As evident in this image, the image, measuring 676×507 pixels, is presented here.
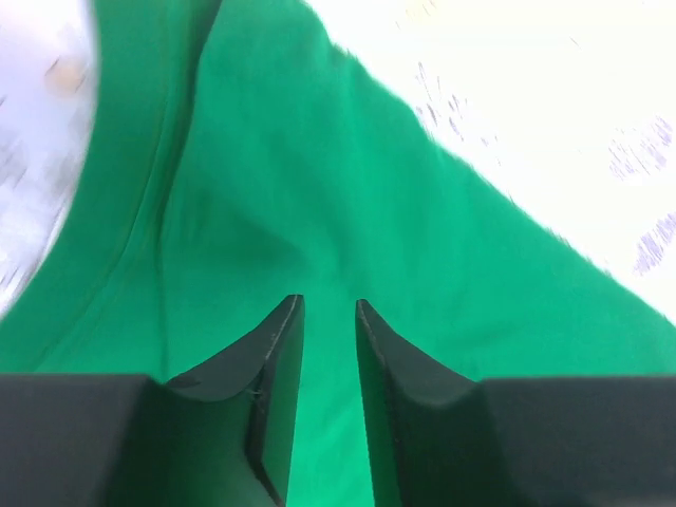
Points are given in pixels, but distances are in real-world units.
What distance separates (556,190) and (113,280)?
0.228 meters

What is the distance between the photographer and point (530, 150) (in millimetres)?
212

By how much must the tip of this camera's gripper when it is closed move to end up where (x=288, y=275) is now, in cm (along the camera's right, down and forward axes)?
(-1.7, -1.0, 3.6)

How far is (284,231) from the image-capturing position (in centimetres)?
17.6

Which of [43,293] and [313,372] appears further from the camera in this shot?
[313,372]

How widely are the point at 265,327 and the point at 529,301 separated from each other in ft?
0.674

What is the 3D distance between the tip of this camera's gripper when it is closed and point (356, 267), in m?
0.049

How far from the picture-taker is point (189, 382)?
7.4 centimetres

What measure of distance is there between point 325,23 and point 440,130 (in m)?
0.069

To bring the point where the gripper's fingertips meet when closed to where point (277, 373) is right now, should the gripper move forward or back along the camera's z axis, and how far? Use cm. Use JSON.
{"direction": "back", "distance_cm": 5.9}

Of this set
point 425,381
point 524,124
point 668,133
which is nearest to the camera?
point 425,381

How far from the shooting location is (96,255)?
0.492 ft

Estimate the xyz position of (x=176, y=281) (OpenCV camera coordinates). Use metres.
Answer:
(-0.061, 0.010, 0.165)

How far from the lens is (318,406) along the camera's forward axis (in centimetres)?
22.2

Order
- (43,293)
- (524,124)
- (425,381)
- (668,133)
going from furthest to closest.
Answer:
(668,133) > (524,124) > (43,293) > (425,381)

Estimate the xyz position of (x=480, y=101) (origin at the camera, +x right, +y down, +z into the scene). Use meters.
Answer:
(0.069, -0.071, 0.188)

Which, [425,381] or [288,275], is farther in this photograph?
[288,275]

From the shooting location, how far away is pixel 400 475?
6.4 centimetres

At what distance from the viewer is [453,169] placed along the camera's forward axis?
19.7cm

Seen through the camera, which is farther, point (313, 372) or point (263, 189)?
point (313, 372)

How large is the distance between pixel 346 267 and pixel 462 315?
0.086 m

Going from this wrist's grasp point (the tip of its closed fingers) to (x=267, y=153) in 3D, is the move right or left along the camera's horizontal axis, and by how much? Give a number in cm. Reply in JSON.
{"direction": "left", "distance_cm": 2.2}

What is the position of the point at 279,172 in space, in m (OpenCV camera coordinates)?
(-0.020, -0.034, 0.165)

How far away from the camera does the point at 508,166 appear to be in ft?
0.691

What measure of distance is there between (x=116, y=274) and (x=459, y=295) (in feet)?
0.559

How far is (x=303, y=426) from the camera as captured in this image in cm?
22.5
